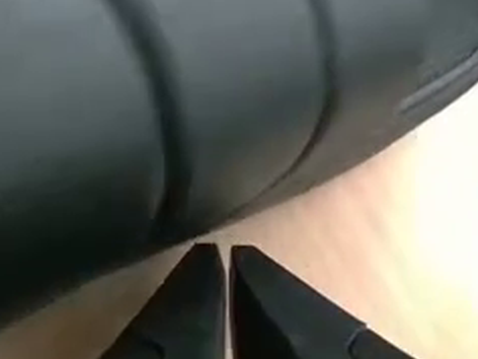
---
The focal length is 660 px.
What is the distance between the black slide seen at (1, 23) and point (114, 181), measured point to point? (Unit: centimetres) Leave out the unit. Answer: 2.7
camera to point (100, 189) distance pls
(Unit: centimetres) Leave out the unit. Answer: 9.3
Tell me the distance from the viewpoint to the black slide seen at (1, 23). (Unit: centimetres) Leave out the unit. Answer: 9.0
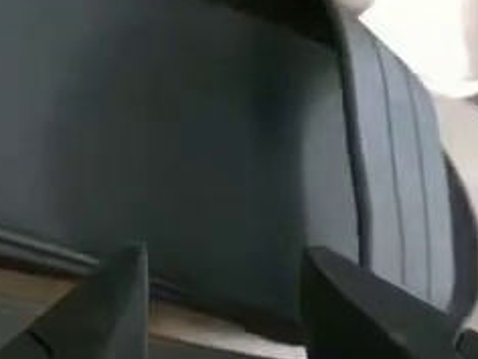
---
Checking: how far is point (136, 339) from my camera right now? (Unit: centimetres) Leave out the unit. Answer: 9.2
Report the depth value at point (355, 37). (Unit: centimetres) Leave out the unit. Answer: 19.7
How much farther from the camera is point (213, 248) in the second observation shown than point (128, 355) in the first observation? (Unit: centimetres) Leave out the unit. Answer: 11.1
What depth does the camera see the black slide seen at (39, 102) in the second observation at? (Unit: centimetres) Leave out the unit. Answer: 15.8
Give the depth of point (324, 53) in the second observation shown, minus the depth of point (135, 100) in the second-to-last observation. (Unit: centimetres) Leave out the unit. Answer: 12.6
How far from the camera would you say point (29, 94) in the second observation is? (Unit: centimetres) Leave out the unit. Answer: 15.6
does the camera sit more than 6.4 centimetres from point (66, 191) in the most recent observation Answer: Yes.
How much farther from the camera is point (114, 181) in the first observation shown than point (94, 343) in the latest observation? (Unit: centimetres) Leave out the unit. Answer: 2.2
